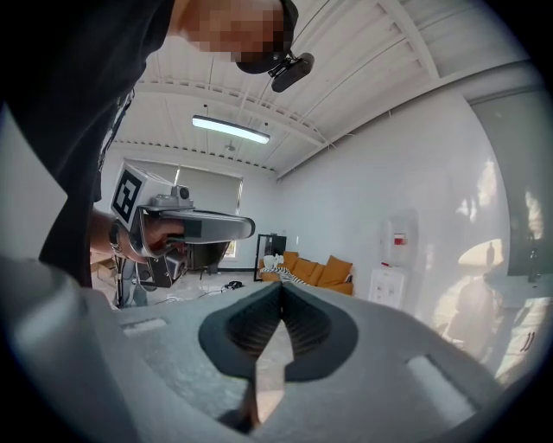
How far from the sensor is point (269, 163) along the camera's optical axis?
353.5cm

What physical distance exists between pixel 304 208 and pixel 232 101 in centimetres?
233.4

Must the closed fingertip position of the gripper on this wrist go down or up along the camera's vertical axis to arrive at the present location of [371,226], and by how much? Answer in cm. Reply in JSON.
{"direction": "down", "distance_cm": 6.4}

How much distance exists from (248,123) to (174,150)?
235.6 centimetres

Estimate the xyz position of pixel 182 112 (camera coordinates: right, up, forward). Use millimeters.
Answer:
(-1764, 1899, 1607)

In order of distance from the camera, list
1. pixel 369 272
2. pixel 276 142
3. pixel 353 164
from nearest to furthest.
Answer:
pixel 369 272, pixel 353 164, pixel 276 142

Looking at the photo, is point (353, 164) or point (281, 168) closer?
point (353, 164)

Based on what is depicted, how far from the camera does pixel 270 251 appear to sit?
10.472ft

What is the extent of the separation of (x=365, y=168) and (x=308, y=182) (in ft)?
4.241

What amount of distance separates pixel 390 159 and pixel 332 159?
108.5 centimetres

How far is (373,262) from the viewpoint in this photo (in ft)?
4.470

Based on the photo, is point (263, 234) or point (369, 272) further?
point (263, 234)

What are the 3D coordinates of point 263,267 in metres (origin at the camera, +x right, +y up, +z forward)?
(-0.387, -1.126, 2.754)

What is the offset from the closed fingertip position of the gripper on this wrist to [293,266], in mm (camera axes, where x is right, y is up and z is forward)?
(265, -926, 2383)

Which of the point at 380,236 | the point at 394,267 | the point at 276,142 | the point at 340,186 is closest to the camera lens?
the point at 394,267

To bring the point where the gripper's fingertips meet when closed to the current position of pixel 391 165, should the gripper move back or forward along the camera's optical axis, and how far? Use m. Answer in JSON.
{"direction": "forward", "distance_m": 1.154}

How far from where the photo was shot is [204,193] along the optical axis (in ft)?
10.574

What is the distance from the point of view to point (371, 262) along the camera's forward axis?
1383mm

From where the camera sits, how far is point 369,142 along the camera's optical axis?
5.045 ft

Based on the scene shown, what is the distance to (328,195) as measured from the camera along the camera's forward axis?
7.218 ft

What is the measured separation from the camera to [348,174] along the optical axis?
1.862 m

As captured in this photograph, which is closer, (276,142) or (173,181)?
(276,142)

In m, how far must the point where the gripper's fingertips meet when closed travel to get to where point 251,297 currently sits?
0.029

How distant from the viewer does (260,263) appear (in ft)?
9.361

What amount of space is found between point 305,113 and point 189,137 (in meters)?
2.557

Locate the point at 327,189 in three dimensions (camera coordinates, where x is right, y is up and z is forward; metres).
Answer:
(0.848, 0.514, 2.252)

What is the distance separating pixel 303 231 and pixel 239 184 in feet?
7.536
